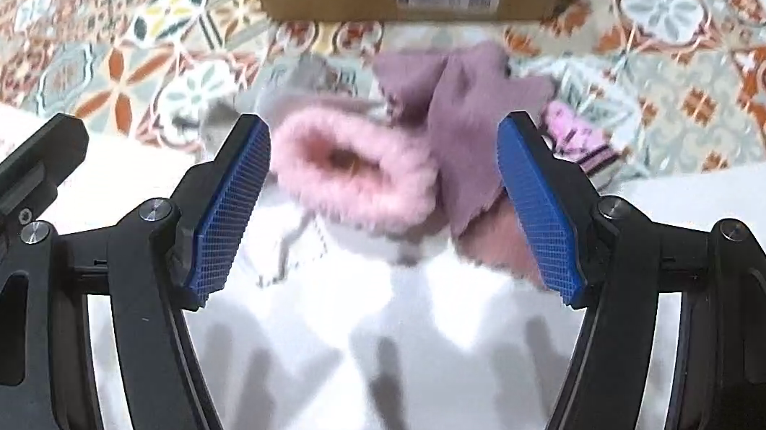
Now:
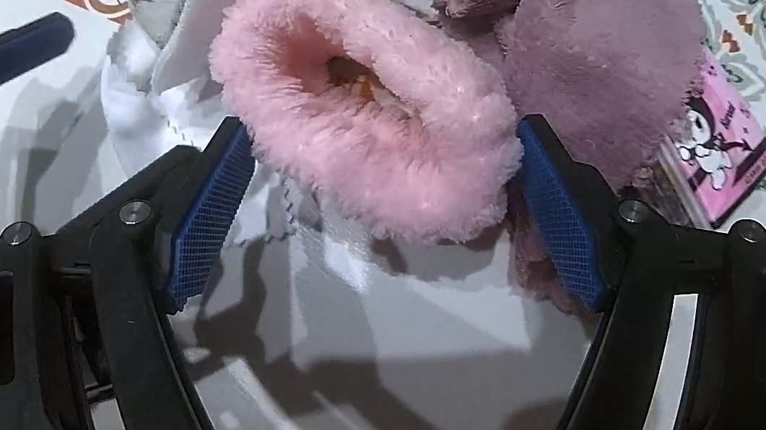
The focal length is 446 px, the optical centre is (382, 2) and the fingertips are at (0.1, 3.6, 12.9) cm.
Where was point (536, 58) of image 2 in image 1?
[443, 129]
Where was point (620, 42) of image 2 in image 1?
[490, 111]
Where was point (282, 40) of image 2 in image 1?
[304, 144]
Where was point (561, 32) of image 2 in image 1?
[455, 113]
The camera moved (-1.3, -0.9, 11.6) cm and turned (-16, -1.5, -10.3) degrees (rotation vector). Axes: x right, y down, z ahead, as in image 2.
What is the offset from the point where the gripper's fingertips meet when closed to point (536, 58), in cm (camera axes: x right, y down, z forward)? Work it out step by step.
Same point in image 1: (443, 129)
Lens distortion: small
Without the rotation = (443, 129) rotated by (16, 1.5, 10.3) degrees = (440, 11)
Shift in x = 440 - 536 = -96 px
Pixels from centre = 440 - 382 = 58 px
Depth = (focal length * move right - pixels from centre * move ahead) / shift = (446 * (-1.3) - 58 * 11.6) / (-96) = (-579.8 - 672.8) / (-96) = -1252.6 / (-96) = 13.0 cm
Right of the camera ~ 4.7 cm
Down from the camera ~ 1.7 cm
From the fingertips = (right, down, depth) - fingertips = (4.7, 1.7, 13.0) - (0.1, 3.6, 12.9) = (4.6, -1.9, 0.1) cm
Between the fingers? no
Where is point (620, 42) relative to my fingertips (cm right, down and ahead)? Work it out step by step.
Same point in image 1: (490, 111)
Lens distortion: too large to triangulate
Depth by eye ~ 11.5 cm
Right of the camera ~ 6.9 cm
Down from the camera ~ 1.1 cm
From the fingertips = (right, down, depth) - fingertips = (6.9, 1.1, 11.5) - (0.1, 3.6, 12.9) = (6.8, -2.5, -1.4) cm
Between the fingers? no
